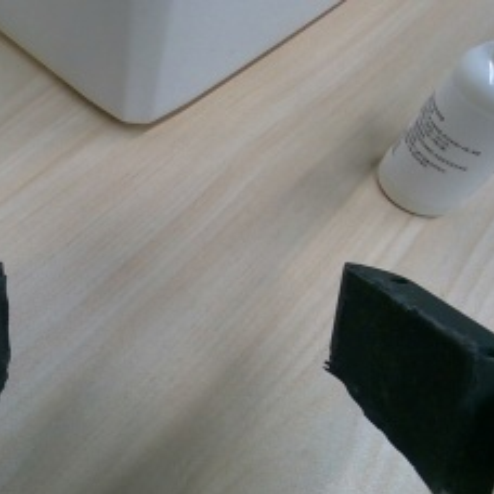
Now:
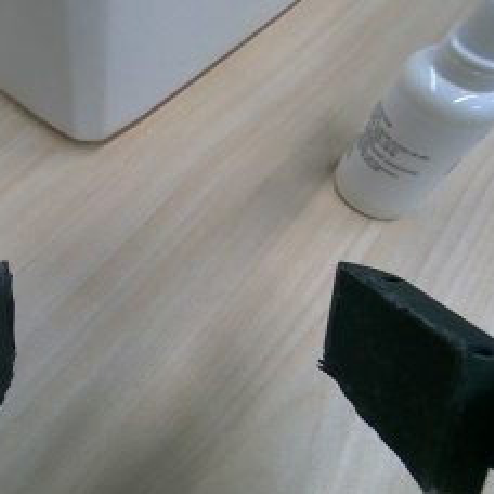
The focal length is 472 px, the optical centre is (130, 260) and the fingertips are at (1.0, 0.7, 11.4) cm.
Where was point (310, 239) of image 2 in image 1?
[352, 232]
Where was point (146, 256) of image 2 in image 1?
[190, 238]
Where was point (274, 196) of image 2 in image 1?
[316, 187]
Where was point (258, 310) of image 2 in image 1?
[297, 301]
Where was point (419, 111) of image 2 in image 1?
[475, 105]
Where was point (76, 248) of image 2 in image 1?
[121, 226]
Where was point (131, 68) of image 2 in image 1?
[186, 51]
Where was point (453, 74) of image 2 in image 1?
out of view
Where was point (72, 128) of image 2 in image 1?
[120, 110]
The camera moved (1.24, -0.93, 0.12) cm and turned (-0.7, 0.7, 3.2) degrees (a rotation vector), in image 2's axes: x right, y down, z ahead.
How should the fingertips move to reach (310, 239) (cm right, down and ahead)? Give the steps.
In image 1: (352, 232)
Lens distortion: small
Without the rotation = (352, 232) rotated by (0.7, -0.7, -3.2) degrees = (343, 214)
Parallax in x = 343 − 310 = 33 px
Pixels from centre = 343 − 130 = 213 px
Depth = (focal length × move right − pixels from centre × move ahead) ÷ parallax = (472 × 1.24 − 213 × 0.12) ÷ 33 = (585.28 − 25.56) ÷ 33 = 559.72 ÷ 33 = 17.0 cm
Right of the camera = (x − centre x) × depth ÷ focal length = (310 − 130) × 17.0 ÷ 472 = 6.5 cm
Down from the camera = (y − centre y) × depth ÷ focal length = (239 − 260) × 17.0 ÷ 472 = -0.8 cm
Offset = (right, down, depth) − fingertips = (6.5, -0.8, 17.0) − (1.0, 0.7, 11.4) = (5.5, -1.5, 5.6) cm
Between the fingers? no
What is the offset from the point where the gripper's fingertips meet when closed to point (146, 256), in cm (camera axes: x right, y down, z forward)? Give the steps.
In image 1: (190, 238)
Lens distortion: small
Without the rotation = (190, 238) rotated by (0.7, -0.7, -3.2) degrees = (183, 229)
Parallax in x = 183 − 146 = 37 px
Pixels from centre = 183 − 130 = 53 px
Depth = (focal length × move right − pixels from centre × move ahead) ÷ parallax = (472 × 1.24 − 53 × 0.12) ÷ 37 = (585.28 − 6.36) ÷ 37 = 578.92 ÷ 37 = 15.6 cm
Right of the camera = (x − centre x) × depth ÷ focal length = (146 − 130) × 15.6 ÷ 472 = 0.5 cm
Down from the camera = (y − centre y) × depth ÷ focal length = (256 − 260) × 15.6 ÷ 472 = -0.1 cm
Offset = (right, down, depth) − fingertips = (0.5, -0.1, 15.6) − (1.0, 0.7, 11.4) = (-0.5, -0.8, 4.2) cm
Between the fingers? no
